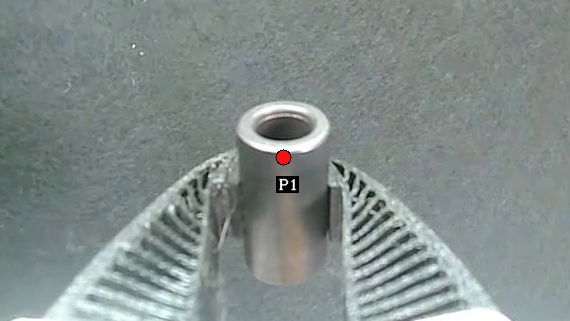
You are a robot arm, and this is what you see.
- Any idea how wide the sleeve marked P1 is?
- roughly 2.0 centimetres
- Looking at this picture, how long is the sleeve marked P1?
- My estimate is 4.1 centimetres.
